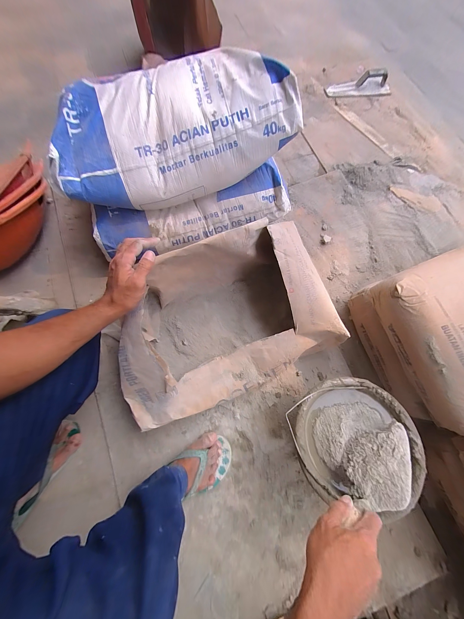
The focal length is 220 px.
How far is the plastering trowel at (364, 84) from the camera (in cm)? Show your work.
Edges: (324, 90), (388, 85)
Real span ≈ 27.7 cm
Span in pixels = sqrt((388 - 324)^2 + (90 - 85)^2) = 64 px
Distance from the camera = focal length * real span / span in pixels = 220 * 27.7 / 64 = 95.2 cm
